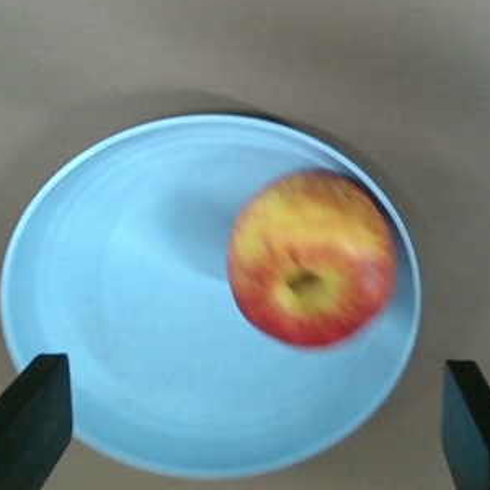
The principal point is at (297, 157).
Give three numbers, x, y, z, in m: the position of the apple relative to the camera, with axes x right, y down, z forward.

(0.006, 0.044, 0.258)

